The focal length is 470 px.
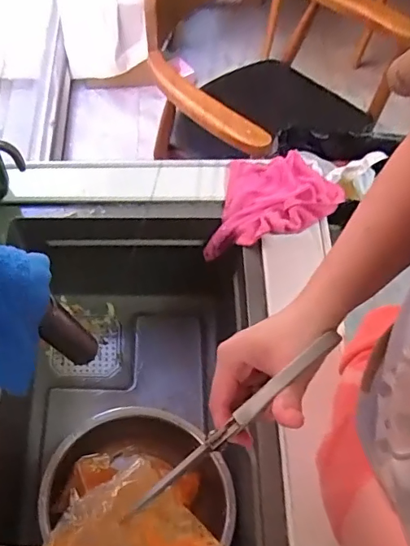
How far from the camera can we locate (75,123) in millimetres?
1926

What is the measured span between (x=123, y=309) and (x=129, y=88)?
1446 millimetres

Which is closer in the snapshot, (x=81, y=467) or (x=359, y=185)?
(x=81, y=467)

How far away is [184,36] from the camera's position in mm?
1938

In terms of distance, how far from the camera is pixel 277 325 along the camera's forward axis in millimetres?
391

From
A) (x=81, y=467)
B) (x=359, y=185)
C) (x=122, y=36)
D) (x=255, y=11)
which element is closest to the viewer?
(x=81, y=467)

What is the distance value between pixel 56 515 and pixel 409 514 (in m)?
0.48

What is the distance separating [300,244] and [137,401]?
14.11 inches

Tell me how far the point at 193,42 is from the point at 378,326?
1.72 meters

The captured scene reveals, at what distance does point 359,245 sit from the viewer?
0.41 meters

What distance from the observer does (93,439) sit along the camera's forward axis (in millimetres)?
665

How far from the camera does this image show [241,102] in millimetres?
1594

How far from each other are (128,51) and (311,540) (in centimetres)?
185.7

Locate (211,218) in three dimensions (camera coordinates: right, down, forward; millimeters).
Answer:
(0, -69, 751)

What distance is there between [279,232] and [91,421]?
1.281 ft

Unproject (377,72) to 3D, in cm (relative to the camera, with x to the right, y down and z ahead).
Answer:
(61.9, -71.3, 215.7)

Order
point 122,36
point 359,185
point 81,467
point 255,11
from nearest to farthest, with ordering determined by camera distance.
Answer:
1. point 81,467
2. point 359,185
3. point 122,36
4. point 255,11

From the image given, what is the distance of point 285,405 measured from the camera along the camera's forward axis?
12.61 inches

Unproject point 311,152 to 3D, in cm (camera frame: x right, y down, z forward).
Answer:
(17.8, -19.9, 97.3)

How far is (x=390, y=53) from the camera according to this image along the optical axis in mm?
2131

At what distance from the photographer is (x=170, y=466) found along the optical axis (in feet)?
2.21

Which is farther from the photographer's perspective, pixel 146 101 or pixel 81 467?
pixel 146 101
